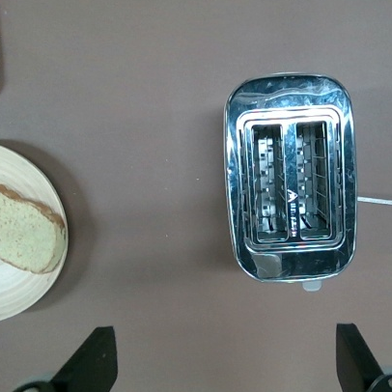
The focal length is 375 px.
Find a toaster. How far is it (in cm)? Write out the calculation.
Pixel: (294, 188)
Opposite edges: (287, 74), (294, 281)
Span in the image = √((294 - 287)² + (281 - 74)²) = 207 px
Physical span ≈ 24.5 cm
Depth = focal length × physical span / span in the image = 375 × 24.5 / 207 = 44.4 cm
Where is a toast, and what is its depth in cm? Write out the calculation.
Pixel: (22, 229)
Opposite edges: (10, 264), (36, 201)
Span in the image = √((36 - 10)² + (264 - 201)²) = 68 px
Physical span ≈ 11.1 cm
Depth = focal length × physical span / span in the image = 375 × 11.1 / 68 = 61.2 cm
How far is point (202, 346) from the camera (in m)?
0.662
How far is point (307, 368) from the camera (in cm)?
66.6
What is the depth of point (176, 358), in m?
0.666
